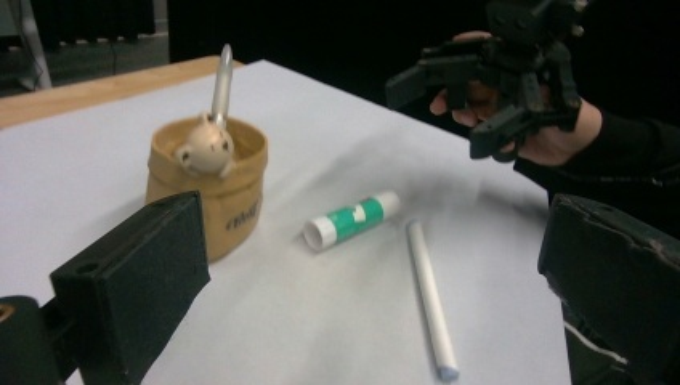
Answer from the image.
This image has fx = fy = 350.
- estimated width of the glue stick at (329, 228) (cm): 2
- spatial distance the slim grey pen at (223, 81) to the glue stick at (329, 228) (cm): 14
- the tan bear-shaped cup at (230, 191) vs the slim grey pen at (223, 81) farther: slim grey pen
